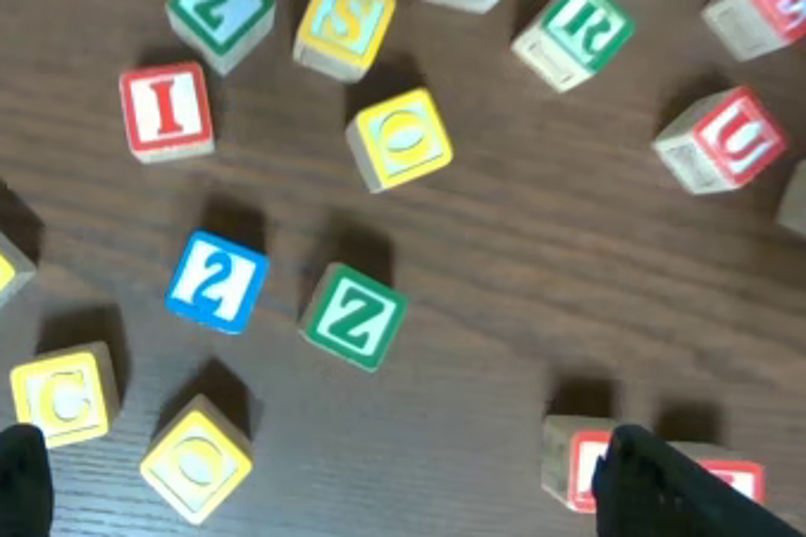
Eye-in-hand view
**From the camera's angle, does the yellow block near (x=60, y=385) head right if it's pushed at the green block near (x=351, y=318)?
A. yes B. no**
A. yes

**To widen the gap between the yellow cube near (x=199, y=464) and the yellow block near (x=60, y=385) by nudging only the yellow block near (x=60, y=385), which side of the yellow block near (x=60, y=385) do you touch, right or left, in the camera's view?
A. left B. right**
B. right

**If the image is turned a quarter turn clockwise, does the yellow cube near (x=199, y=464) end up lower or higher than the green block near (x=351, y=318)?
A. higher B. lower**
A. higher

